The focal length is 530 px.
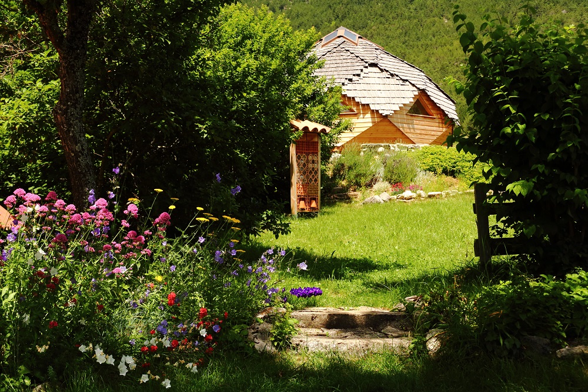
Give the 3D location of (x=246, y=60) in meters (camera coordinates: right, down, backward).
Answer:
(-1.08, -3.05, -11.93)

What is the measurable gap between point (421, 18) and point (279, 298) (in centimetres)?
5565

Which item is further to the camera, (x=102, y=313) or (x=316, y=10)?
(x=316, y=10)

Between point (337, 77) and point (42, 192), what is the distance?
18901 millimetres

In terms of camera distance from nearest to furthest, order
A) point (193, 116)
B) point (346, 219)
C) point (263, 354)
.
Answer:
1. point (263, 354)
2. point (193, 116)
3. point (346, 219)

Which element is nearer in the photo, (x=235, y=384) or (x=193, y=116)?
(x=235, y=384)

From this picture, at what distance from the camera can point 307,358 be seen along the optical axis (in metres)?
4.18

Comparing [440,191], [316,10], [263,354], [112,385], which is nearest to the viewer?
[112,385]

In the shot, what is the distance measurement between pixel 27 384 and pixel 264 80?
6867 mm

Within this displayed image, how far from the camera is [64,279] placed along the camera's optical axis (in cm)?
372

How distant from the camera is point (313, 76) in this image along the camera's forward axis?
17.4 meters

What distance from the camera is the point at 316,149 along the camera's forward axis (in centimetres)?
1533

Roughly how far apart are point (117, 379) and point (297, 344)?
4.83ft

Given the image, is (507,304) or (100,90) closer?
(507,304)

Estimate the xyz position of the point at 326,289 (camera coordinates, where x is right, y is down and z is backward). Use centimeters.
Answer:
(37, 108, -614)

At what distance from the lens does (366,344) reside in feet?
14.2

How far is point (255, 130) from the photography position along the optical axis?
23.5 ft

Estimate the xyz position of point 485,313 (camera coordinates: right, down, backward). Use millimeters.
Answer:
(1450, 889, -4004)

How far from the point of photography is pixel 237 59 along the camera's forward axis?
41.1 feet

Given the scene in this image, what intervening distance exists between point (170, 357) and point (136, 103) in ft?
12.0

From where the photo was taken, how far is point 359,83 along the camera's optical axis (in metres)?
24.2

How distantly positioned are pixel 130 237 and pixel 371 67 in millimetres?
22191

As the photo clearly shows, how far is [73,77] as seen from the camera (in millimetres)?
5719
